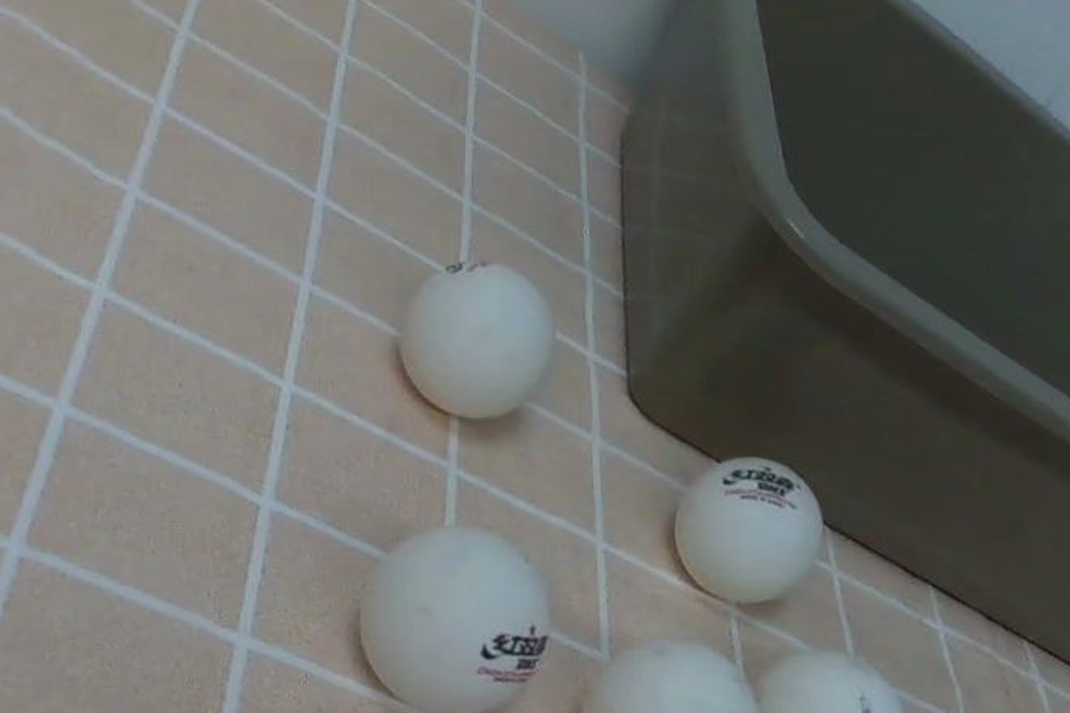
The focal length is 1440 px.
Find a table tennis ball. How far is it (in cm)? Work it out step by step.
Pixel: (747, 525)
Edges: (696, 582), (799, 479)
Size in the image = √((799 − 696)² + (582 − 479)²) = 146 px
Actual size ≈ 3.9 cm
Depth = focal length × actual size ÷ size in the image = 1440 × 3.9 ÷ 146 = 38.5 cm
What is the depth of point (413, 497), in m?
0.350
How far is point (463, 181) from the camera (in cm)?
45.3
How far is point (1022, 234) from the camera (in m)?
0.592
